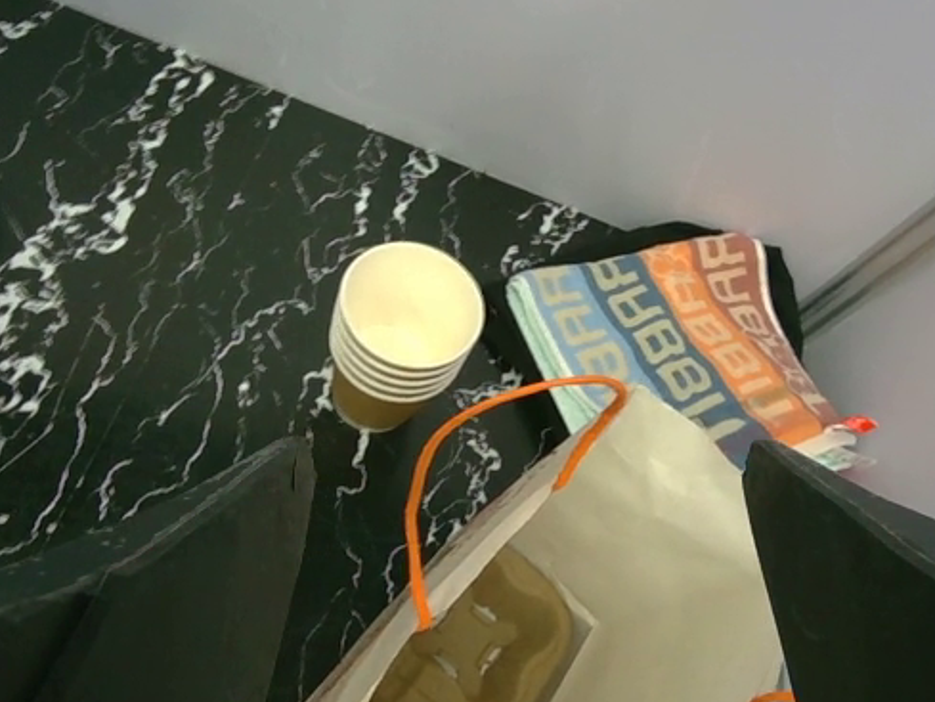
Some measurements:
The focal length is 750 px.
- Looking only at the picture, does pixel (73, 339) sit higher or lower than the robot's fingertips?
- Higher
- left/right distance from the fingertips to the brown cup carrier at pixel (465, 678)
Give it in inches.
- Left: 1.7 in
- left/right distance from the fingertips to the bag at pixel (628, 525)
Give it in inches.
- Right: 2.0 in
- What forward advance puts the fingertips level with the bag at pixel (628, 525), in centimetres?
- 10.5 cm
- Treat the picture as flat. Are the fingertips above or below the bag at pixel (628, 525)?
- Above
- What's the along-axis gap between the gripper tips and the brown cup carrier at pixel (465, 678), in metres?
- 0.068 m
